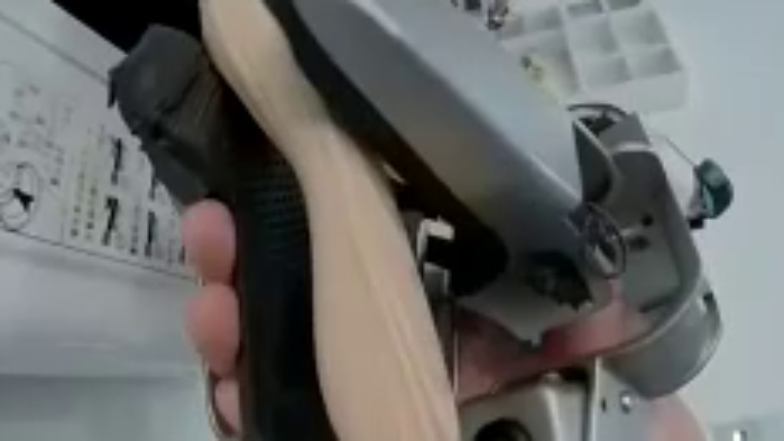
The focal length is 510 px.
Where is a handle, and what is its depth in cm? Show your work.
Pixel: (354, 291)
Edge pixels: (314, 339), (427, 306)
Size in the image = √((427 − 314)² + (339 − 306)²) = 118 px
True size ≈ 2.3 cm
Distance from the camera = focal length × true size / size in the image = 510 × 2.3 / 118 = 9.9 cm
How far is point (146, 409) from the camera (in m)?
0.21
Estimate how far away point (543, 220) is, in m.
0.10
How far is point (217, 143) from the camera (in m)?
0.09
